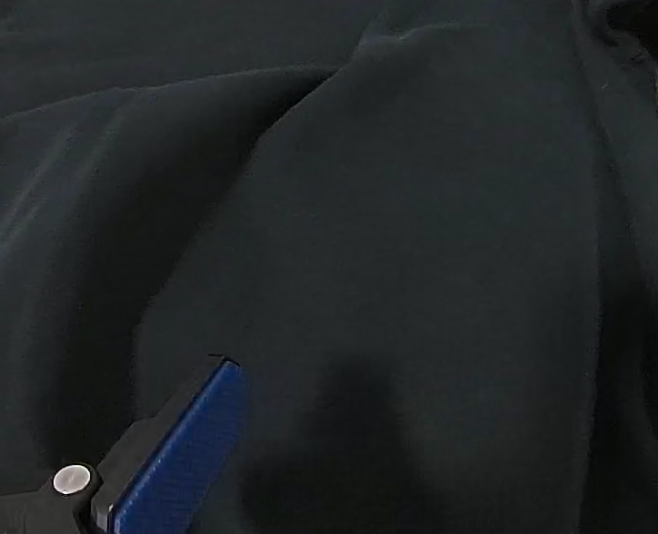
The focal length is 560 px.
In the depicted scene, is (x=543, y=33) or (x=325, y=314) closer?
(x=325, y=314)

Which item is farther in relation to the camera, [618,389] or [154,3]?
[154,3]

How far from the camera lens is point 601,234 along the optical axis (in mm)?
185

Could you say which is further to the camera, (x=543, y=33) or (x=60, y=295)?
(x=543, y=33)

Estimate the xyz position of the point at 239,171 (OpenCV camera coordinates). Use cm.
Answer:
(-3.3, -3.3, 19.7)

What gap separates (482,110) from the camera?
0.707 feet

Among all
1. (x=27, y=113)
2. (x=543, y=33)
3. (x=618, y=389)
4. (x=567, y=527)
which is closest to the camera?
(x=567, y=527)

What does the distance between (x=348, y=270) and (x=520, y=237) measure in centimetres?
6.0

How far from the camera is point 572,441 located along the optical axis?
14.2cm

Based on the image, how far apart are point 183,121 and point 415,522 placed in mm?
157

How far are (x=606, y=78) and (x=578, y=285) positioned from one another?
12.9 cm

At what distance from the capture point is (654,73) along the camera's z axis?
24.8 cm

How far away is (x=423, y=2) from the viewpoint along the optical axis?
10.34 inches

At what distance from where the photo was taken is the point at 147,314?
6.56 inches

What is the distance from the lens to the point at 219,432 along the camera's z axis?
106 mm

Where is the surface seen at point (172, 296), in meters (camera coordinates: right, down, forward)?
(-0.050, 0.010, 0.170)

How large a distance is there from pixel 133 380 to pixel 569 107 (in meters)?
0.204

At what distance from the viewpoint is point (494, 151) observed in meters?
0.203

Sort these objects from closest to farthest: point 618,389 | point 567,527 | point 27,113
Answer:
1. point 567,527
2. point 618,389
3. point 27,113

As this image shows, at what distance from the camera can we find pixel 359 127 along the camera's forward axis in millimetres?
207

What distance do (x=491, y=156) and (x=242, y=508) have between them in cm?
15.0

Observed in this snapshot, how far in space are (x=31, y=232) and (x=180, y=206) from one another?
0.056 metres

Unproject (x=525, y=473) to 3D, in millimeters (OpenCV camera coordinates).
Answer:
(50, 58, 138)
